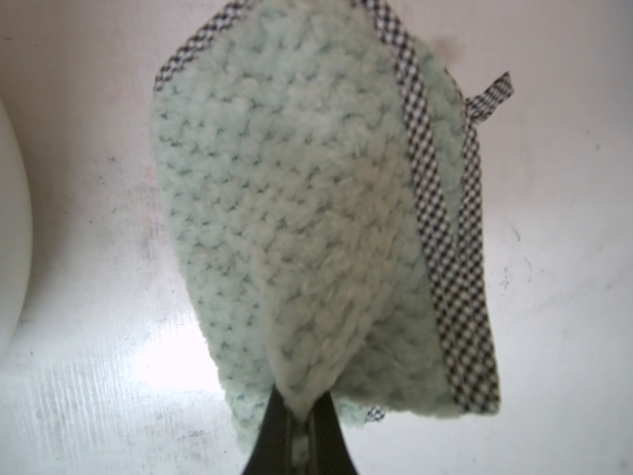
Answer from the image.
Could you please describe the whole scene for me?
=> A pale green, textured cloth with black-and-white checked edging is pinched in a dark gripper at the bottom of the view. Behind it is a whitish surface with scuffs and a bright patch of reflected light. Part of a smooth, white, curved object shows at the left edge.
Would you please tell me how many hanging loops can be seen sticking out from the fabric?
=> There is one loop visible.
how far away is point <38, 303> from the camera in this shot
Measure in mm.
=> ~153mm.
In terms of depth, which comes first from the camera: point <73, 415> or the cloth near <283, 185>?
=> The cloth near <283, 185>.
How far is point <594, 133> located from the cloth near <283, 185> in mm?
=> ~193mm.
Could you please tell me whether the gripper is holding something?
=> Yes, it is.
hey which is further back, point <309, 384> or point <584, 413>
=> Point <584, 413>.
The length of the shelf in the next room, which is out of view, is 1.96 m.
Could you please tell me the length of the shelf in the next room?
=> The shelf in the next room is 1.96 m long.
